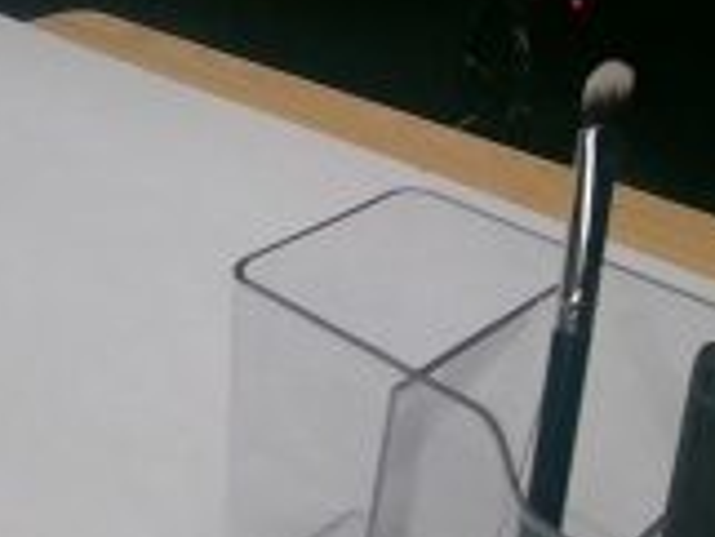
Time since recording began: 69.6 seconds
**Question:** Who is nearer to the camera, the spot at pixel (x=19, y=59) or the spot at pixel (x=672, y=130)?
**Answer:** The spot at pixel (x=19, y=59).

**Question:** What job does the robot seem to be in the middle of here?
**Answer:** It may be putting items into an organizer or taking them out, but a single photo doesn't make that certain.

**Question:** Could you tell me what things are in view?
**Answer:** There is a clear plastic organizer, a dark-handled makeup brush, part of a dark rounded object at the right edge, and a white surface with a wood-coloured edge.

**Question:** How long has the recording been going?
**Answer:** 69.6 seconds

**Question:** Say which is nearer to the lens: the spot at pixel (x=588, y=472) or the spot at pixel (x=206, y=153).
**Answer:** The spot at pixel (x=588, y=472).

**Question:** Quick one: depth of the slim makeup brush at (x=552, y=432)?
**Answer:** 20.4 cm.

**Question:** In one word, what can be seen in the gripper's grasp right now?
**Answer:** Nothing

